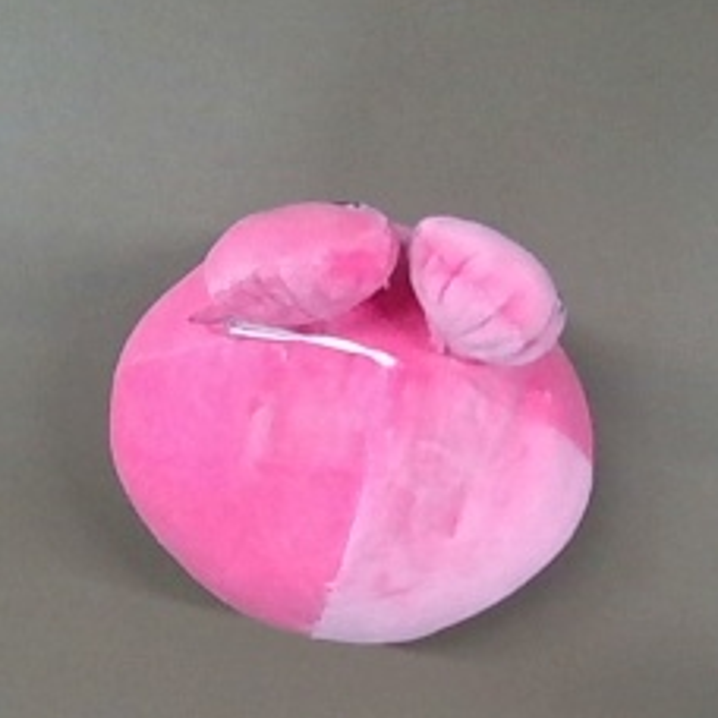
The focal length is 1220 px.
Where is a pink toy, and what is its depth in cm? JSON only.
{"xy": [354, 436], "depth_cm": 40.8}
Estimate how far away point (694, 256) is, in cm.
53.2
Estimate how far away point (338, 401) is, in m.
0.408
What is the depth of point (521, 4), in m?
0.521
